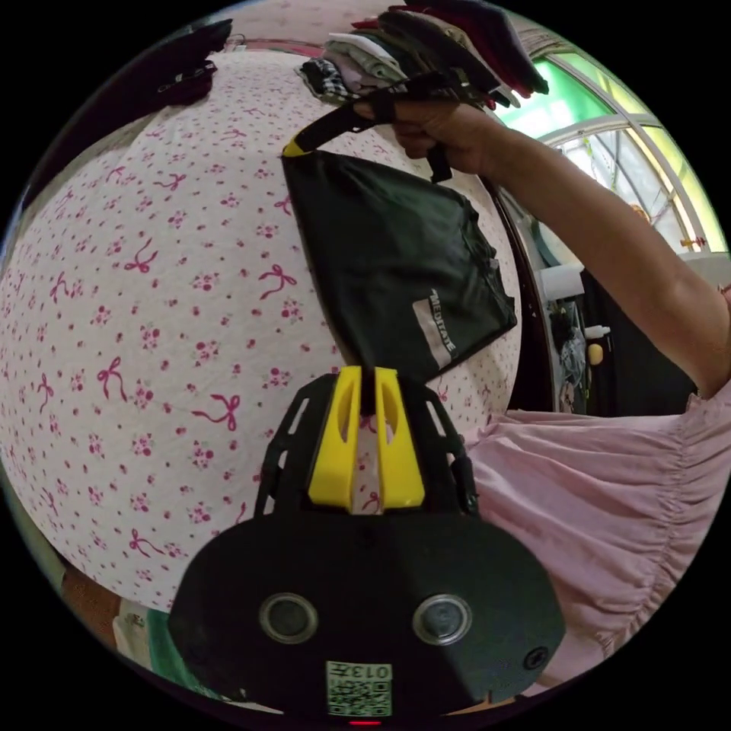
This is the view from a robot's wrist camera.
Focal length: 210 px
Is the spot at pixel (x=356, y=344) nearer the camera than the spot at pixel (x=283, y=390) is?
No
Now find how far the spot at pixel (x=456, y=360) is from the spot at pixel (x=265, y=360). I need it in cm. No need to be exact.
About 25 cm
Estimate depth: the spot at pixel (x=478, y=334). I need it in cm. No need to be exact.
About 33 cm
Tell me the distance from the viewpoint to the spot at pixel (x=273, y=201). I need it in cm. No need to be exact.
About 18 cm
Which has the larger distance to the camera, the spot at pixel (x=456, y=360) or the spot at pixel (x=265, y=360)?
The spot at pixel (x=456, y=360)
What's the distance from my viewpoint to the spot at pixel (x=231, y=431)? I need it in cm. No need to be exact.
About 15 cm
